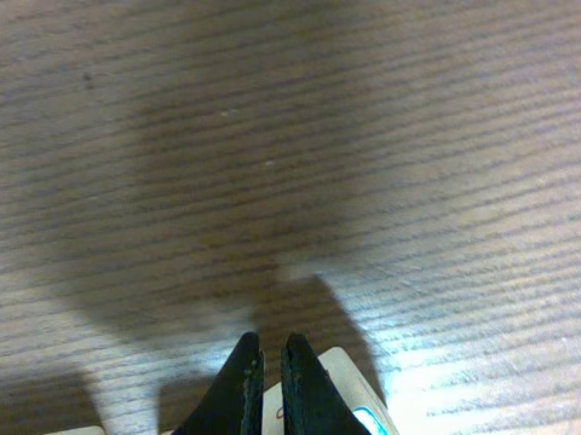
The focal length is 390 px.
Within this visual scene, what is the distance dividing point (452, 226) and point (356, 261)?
1.15 inches

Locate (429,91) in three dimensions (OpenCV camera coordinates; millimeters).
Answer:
(38, -35, 110)

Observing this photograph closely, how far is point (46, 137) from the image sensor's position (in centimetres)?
10.3

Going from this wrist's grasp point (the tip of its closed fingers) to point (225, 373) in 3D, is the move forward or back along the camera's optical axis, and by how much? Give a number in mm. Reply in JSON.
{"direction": "back", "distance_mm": 23}

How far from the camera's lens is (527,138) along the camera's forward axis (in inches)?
4.47

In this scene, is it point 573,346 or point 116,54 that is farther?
point 573,346

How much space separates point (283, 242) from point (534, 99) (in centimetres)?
8.0

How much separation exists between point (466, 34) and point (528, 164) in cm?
4.0

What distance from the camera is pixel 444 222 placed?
11.5cm

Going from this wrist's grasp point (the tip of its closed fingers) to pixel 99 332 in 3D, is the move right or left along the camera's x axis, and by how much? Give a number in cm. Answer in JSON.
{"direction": "left", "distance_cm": 5.0}

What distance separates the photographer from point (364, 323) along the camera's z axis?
11.7 centimetres

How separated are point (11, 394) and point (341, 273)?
105 mm

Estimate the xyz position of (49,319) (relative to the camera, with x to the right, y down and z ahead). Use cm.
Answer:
(-7.0, 3.0, 11.0)

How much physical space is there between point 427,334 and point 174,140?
0.09m

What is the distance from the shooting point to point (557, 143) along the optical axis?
0.375 feet

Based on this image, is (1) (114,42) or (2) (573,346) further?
(2) (573,346)

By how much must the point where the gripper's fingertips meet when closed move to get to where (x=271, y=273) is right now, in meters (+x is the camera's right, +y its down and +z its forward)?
(0.001, -0.018, 0.018)

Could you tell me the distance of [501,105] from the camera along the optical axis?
0.367 ft

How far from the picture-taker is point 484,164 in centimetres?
11.4

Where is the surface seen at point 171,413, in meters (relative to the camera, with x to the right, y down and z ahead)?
(-0.036, 0.060, 0.116)

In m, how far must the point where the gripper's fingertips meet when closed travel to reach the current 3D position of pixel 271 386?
0.03

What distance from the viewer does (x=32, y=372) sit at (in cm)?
11.1

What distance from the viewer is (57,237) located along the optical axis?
0.350ft

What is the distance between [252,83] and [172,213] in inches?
1.64
